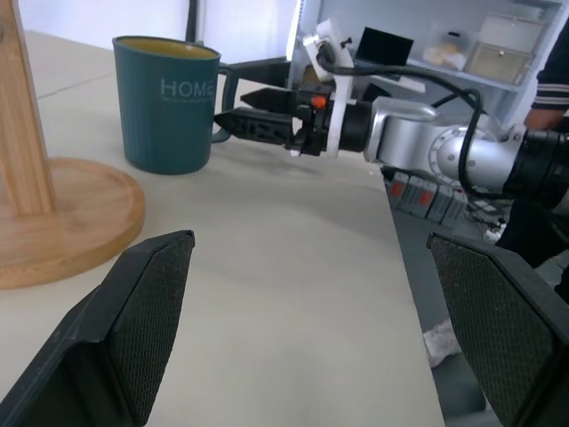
Q: Does the spot at (298, 150) sit beyond the 20 centimeters mark from the camera? Reply YES or NO.
A: YES.
Q: How far does the camera sit from the spot at (229, 125), in centimetres?
A: 34.9 centimeters.
Q: Need depth of the spot at (20, 244) from the camera. (Unit: centimetres)
A: 19.6 centimeters.
Q: The spot at (20, 244) from the spot at (316, 253), distance, in centimetres?
A: 18.9 centimeters.
Q: Report the depth value at the spot at (160, 271). (Unit: centimetres)
A: 7.8 centimeters.
Q: Estimate how far the spot at (105, 208) lies from the spot at (518, 269) in the physical scene. (Unit: centimetres)
A: 24.2 centimeters.
Q: What distance is the spot at (518, 269) from the camera at, in centimetres?
A: 7.3 centimeters.
